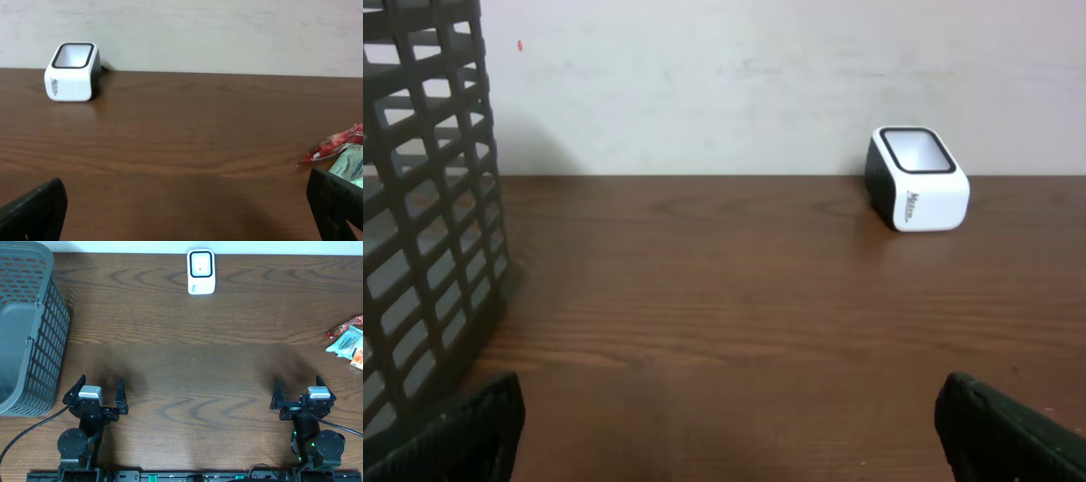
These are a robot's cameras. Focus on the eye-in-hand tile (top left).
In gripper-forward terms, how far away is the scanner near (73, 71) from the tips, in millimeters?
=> Approximately 367 mm
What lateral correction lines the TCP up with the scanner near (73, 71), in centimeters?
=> 20.5 cm left
